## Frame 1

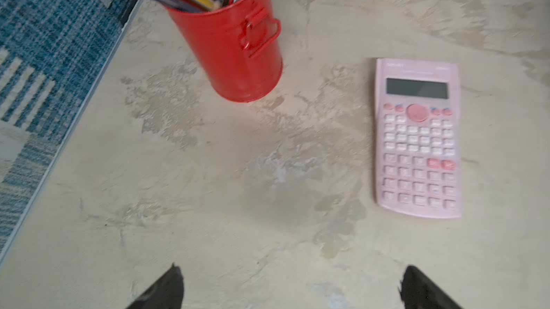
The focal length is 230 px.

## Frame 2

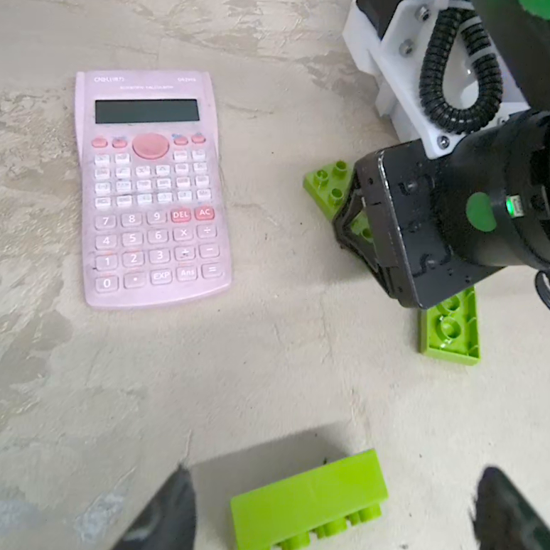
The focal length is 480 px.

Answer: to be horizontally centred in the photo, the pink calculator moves right.
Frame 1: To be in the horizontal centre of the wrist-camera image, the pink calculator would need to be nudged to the left.
